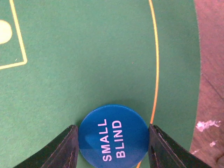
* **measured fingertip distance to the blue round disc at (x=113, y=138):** 0.6 centimeters
